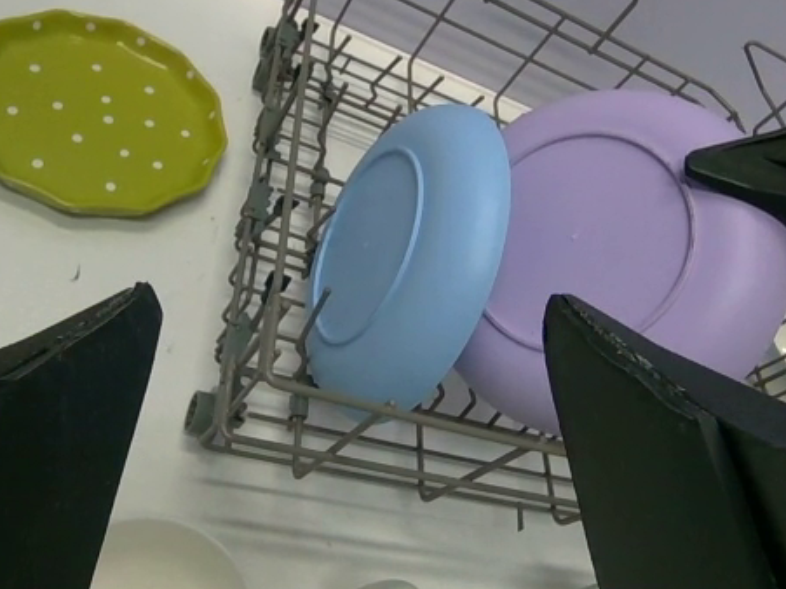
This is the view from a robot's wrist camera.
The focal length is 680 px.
the blue plate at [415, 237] depth along approach from the fingertips = 138 mm
sensor-to-white bowl at [166, 582] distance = 354 mm
side offset from the jaws to the white bowl at [166, 582] = left 104 mm
the blue plate left/right of gripper = right
